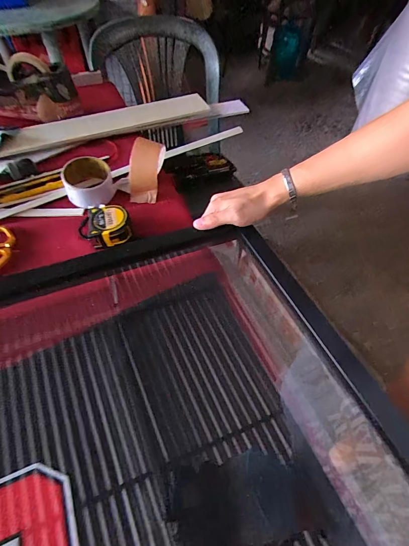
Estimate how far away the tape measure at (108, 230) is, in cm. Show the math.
Opposite edges: (78, 229), (132, 229)
Physical span ≈ 8.8 cm
Apparent span = 132 − 78 = 54 px
Focal length ≈ 300 px
Depth = focal length × physical span / apparent span = 300 × 8.8 / 54 = 48.9 cm
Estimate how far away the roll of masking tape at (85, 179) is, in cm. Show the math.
Opposite edges: (62, 182), (113, 182)
Physical span ≈ 9.2 cm
Apparent span = 113 − 62 = 51 px
Depth = focal length × physical span / apparent span = 300 × 9.2 / 51 = 54.1 cm
